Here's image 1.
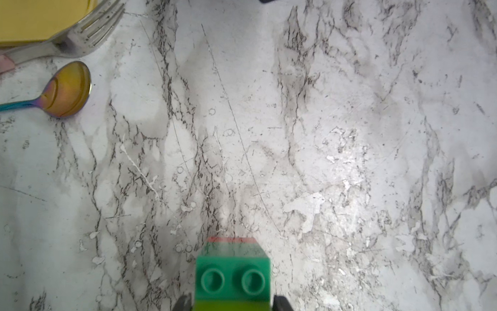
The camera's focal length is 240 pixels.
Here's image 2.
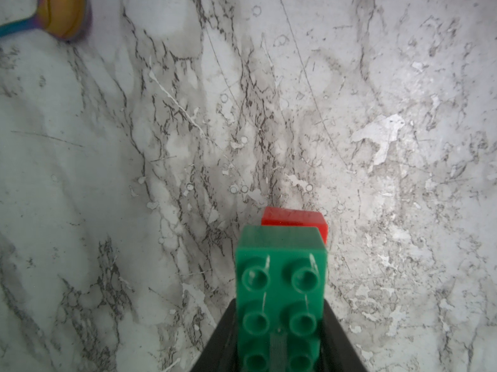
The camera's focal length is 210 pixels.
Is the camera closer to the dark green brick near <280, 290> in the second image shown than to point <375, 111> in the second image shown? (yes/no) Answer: yes
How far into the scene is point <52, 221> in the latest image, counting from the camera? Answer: 17.7 cm
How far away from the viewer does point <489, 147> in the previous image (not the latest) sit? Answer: 21.5 cm
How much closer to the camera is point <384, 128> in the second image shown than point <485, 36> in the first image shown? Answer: 9.8 cm
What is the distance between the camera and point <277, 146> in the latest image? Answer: 14.3 cm
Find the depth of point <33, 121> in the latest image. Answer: 16.4 cm
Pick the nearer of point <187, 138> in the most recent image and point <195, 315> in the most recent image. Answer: point <187, 138> in the most recent image
